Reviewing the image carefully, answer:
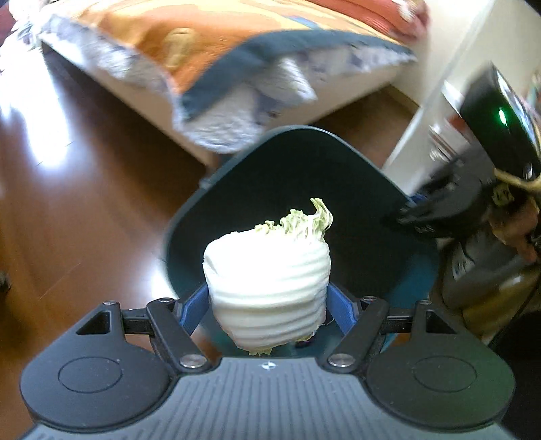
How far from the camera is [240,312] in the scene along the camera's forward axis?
122mm

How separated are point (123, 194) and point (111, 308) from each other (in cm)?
54.9

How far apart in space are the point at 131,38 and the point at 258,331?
1.853 feet

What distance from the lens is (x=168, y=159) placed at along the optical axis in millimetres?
621

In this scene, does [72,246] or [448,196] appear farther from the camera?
[72,246]

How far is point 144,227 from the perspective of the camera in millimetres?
505

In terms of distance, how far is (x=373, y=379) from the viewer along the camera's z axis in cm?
5.1

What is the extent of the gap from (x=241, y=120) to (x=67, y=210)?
0.490 metres

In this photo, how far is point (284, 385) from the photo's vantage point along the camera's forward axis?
2.10 inches

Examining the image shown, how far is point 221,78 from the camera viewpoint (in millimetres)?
288

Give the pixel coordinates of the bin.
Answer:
[304,176]

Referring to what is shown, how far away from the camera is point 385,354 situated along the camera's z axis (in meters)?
0.060

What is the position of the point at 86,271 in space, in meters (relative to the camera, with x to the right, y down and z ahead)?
(-0.380, 0.095, 0.414)

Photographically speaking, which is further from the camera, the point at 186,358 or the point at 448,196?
the point at 448,196

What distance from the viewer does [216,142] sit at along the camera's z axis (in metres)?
0.328

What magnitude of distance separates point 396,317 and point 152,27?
524 millimetres

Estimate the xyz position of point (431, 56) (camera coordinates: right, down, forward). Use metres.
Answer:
(0.804, -0.840, 0.828)

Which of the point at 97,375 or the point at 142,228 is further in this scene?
the point at 142,228

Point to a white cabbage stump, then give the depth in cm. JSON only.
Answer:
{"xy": [267, 284], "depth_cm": 12.2}
